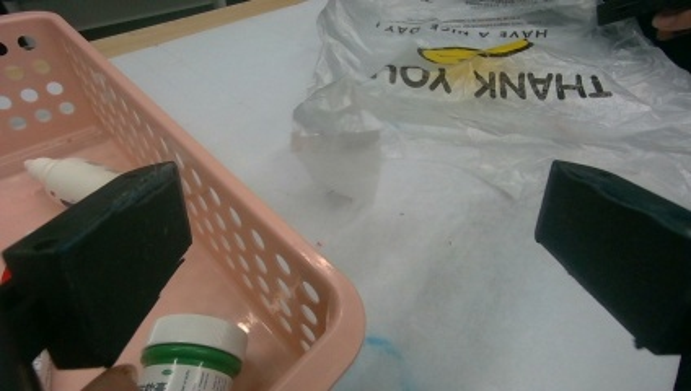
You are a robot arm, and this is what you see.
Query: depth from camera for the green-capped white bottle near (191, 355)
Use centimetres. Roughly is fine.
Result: Around 13cm.
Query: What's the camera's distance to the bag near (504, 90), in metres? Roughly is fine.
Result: Around 0.35m.
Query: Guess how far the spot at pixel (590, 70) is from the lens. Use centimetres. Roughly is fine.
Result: Around 38cm.
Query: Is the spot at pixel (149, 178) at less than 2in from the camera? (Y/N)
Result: N.
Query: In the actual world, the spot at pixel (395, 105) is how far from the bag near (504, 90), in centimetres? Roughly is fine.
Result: Around 12cm.
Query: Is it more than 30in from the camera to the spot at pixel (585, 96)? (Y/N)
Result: N.
